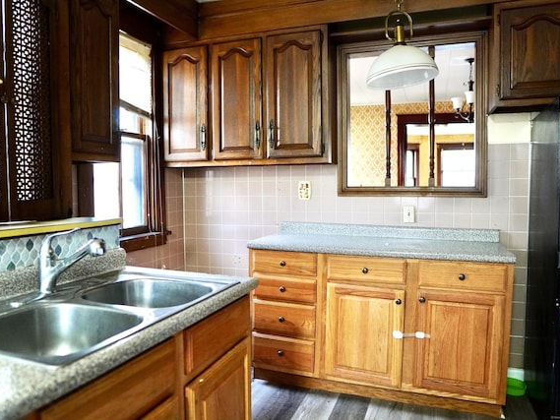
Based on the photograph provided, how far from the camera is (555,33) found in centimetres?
229

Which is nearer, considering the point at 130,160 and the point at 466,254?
the point at 466,254

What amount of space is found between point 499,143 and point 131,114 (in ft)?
7.77

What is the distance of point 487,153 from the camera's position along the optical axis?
2691mm

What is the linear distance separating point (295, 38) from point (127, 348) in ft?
7.54

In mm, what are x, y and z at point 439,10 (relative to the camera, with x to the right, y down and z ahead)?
(952, -1194, 2592)

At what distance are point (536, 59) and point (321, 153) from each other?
1.26 metres

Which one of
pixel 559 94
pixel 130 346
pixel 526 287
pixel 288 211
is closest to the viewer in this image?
pixel 130 346

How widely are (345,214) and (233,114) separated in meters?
1.03

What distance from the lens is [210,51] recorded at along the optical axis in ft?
9.64

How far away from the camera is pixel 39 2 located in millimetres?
1708

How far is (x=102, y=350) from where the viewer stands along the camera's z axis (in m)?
0.95

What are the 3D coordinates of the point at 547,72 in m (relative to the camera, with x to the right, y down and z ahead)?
(1.41, -0.73, 2.30)

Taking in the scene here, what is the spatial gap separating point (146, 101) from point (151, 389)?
2.30 m

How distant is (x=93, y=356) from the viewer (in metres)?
0.92

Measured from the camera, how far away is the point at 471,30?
2.66m

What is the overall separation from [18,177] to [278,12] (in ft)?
6.22

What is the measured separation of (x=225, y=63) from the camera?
2905mm

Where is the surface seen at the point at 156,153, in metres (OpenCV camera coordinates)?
(-0.88, -0.40, 3.05)

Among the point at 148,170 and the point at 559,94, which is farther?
the point at 148,170

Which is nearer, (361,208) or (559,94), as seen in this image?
(559,94)

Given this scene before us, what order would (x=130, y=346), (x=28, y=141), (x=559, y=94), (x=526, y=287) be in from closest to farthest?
1. (x=130, y=346)
2. (x=28, y=141)
3. (x=559, y=94)
4. (x=526, y=287)

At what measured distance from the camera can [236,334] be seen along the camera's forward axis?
156cm
